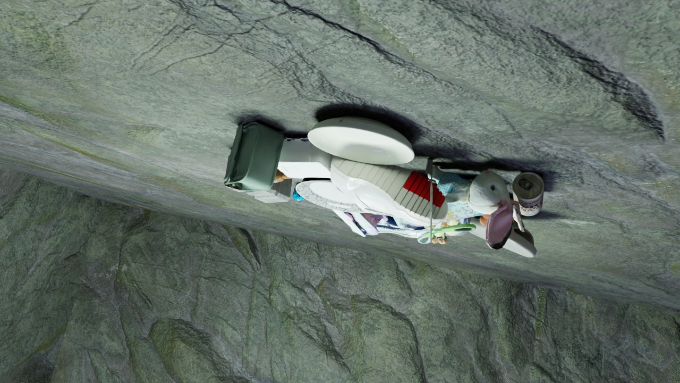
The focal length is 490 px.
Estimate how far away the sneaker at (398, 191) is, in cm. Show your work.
Opposite edges: (330, 169), (447, 208)
Actual span across the line of sight ≈ 23.6 cm
Span in pixels = √((447 - 330)² + (208 - 169)²) = 123 px
Depth = focal length × actual span / span in pixels = 490 × 23.6 / 123 = 94.0 cm
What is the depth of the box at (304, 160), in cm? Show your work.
Opposite edges: (279, 158), (332, 158)
Actual span across the line of sight ≈ 10.5 cm
Span in pixels = 332 - 279 = 53 px
Depth = focal length × actual span / span in pixels = 490 × 10.5 / 53 = 97.1 cm
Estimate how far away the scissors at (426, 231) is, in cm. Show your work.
Opposite edges: (386, 231), (485, 230)
Actual span across the line of sight ≈ 21.3 cm
Span in pixels = √((485 - 386)² + (231 - 230)²) = 99 px
Depth = focal length × actual span / span in pixels = 490 × 21.3 / 99 = 105.4 cm
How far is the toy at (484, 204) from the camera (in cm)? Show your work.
Opposite edges: (427, 168), (527, 232)
Actual span across the line of sight ≈ 21.7 cm
Span in pixels = √((527 - 427)² + (232 - 168)²) = 119 px
Depth = focal length × actual span / span in pixels = 490 × 21.7 / 119 = 89.4 cm
